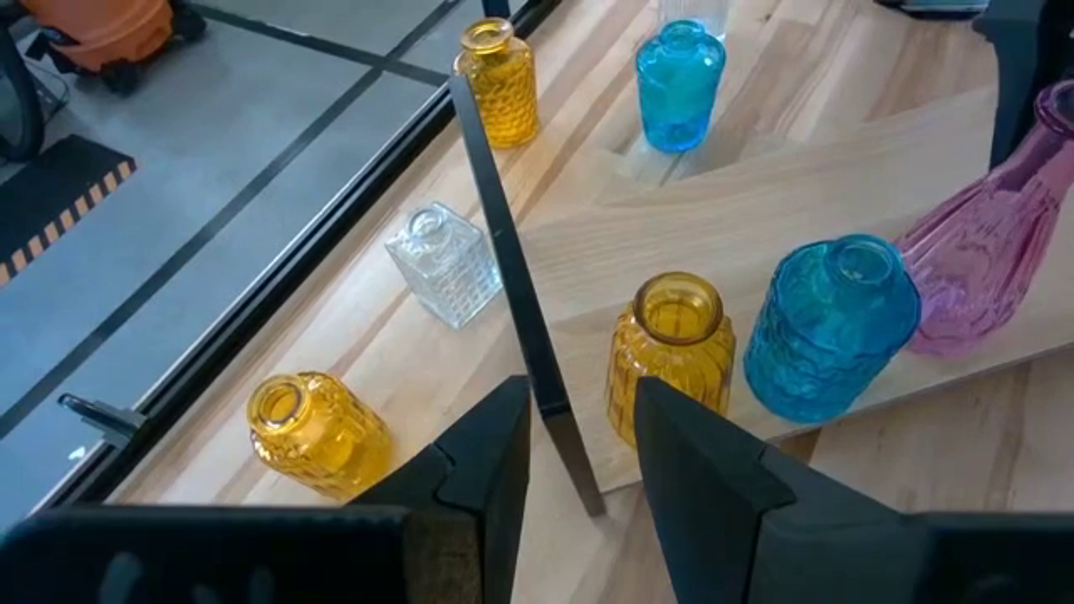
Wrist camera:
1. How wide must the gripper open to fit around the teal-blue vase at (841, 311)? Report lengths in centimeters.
6.2 centimeters.
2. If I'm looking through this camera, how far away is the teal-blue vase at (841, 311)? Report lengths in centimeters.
22.9 centimeters.
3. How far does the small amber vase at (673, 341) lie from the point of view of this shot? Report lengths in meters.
0.216 meters.
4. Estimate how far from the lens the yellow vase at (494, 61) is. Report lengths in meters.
0.448 meters.
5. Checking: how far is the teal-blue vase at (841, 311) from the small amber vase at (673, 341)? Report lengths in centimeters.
7.7 centimeters.
